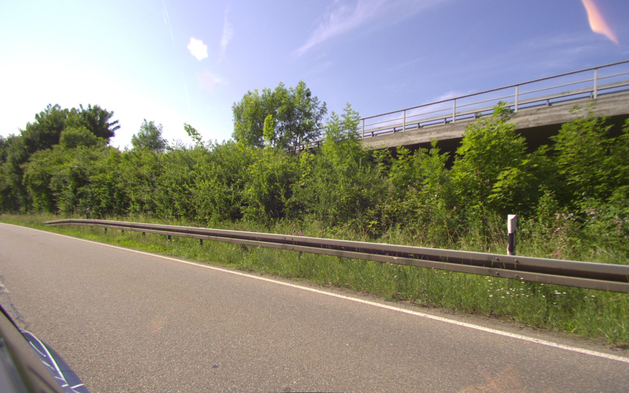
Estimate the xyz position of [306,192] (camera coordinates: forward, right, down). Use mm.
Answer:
(11009, -99, -84)

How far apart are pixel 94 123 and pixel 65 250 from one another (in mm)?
33741

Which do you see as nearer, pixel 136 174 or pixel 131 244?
pixel 131 244

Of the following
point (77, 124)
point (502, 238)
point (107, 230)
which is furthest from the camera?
point (77, 124)

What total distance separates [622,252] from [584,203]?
1784 millimetres

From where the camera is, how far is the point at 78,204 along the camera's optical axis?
889 inches

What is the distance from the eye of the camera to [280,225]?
1107 cm

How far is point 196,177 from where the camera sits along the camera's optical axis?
1544cm

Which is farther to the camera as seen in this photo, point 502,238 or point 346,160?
point 346,160

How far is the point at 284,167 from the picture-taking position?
13025mm

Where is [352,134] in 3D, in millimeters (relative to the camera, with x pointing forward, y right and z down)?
(11418, 1509, -2065)

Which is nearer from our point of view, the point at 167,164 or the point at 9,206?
the point at 167,164

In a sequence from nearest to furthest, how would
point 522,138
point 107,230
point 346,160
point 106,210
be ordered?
point 522,138 < point 346,160 < point 107,230 < point 106,210

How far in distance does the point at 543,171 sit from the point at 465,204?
2189 millimetres

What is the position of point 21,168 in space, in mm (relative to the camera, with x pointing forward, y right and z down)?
(33120, -29172, -2697)

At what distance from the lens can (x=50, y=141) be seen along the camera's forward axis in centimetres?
3680

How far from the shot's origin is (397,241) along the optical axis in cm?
789

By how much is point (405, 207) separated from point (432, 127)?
8.79 m

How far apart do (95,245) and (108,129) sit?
3380 cm

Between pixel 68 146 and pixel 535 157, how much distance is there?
3985 centimetres

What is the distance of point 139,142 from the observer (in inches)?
1093

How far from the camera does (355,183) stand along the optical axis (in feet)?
33.2

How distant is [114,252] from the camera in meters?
10.1
